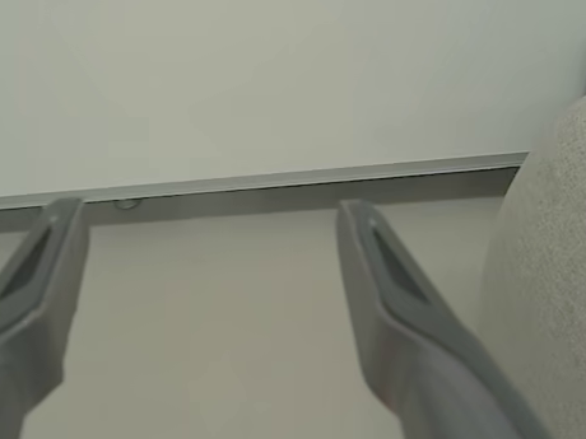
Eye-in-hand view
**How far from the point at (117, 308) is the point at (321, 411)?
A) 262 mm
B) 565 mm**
A

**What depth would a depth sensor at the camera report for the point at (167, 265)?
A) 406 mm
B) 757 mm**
B

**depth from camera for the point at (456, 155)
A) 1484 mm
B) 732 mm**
B

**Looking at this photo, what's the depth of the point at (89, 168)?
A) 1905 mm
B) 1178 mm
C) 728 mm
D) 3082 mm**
C

